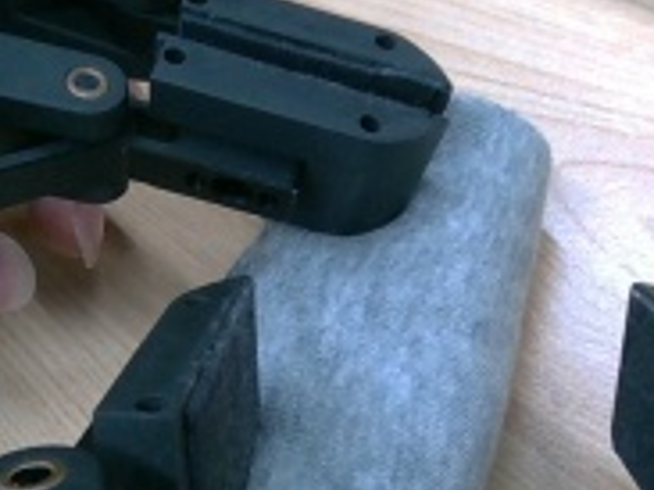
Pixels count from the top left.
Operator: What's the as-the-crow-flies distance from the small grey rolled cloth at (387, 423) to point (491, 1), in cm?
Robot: Straight line: 11.2 cm.
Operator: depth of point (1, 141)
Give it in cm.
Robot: Looks like 10.1 cm.
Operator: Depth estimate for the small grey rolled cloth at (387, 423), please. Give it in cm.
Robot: About 10.4 cm from the camera.
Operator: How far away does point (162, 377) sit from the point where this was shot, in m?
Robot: Looks like 0.074 m.
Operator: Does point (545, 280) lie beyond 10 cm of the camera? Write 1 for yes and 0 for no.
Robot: 1
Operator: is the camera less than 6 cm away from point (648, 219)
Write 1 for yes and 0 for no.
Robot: 0
